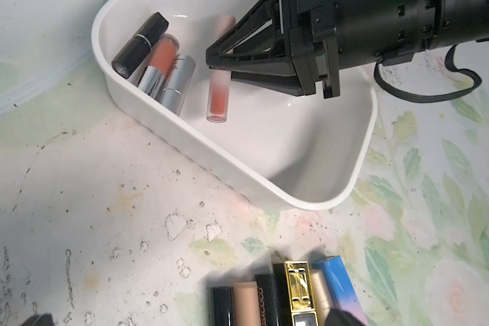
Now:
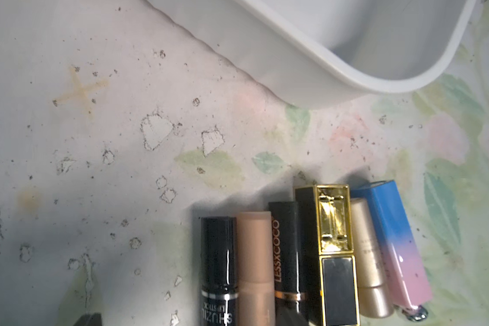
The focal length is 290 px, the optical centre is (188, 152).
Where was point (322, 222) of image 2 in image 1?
[292, 288]
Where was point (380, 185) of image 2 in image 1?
[330, 259]
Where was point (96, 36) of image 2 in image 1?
[134, 162]
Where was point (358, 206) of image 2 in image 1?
[317, 275]
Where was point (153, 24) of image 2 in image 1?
[171, 152]
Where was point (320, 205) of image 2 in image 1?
[289, 276]
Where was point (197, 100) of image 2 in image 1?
[202, 202]
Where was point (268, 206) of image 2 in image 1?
[254, 277]
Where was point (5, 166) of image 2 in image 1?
[75, 256]
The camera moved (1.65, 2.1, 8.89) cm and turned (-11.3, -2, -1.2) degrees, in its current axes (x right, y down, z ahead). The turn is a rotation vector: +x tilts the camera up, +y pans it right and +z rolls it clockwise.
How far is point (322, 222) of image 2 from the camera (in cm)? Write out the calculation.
In image 1: (292, 288)
Lens distortion: small, but non-square pixels can throw off triangulation
Depth by eye ≈ 16.7 cm
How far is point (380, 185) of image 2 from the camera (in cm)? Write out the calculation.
In image 1: (330, 259)
Lens distortion: small, but non-square pixels can throw off triangulation
Depth by eye ≈ 18.0 cm
